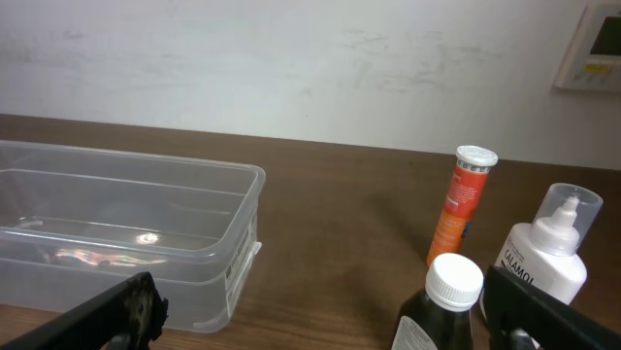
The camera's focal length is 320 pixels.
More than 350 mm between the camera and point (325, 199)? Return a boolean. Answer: true
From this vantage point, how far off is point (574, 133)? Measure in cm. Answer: 55.3 cm
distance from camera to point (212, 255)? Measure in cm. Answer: 21.5 cm
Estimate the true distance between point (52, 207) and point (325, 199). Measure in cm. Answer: 33.5 cm
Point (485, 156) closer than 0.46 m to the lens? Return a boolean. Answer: true
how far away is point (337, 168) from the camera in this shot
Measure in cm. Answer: 52.8 cm
